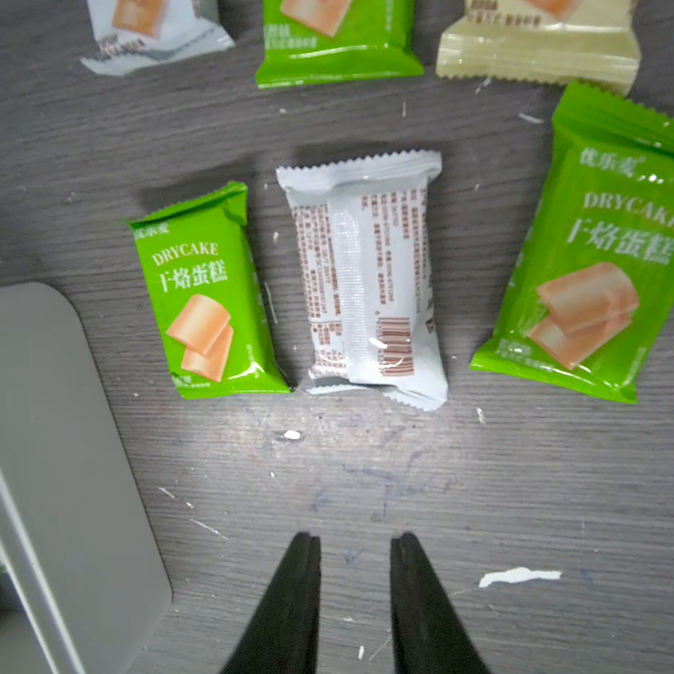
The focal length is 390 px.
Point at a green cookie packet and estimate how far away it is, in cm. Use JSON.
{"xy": [337, 21], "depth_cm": 11.6}
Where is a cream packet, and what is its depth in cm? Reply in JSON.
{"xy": [542, 28], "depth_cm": 10.6}
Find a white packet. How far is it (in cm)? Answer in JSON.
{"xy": [156, 16], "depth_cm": 12.4}
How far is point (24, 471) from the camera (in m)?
0.151
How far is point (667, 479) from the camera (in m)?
0.144
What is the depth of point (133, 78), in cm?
15.0
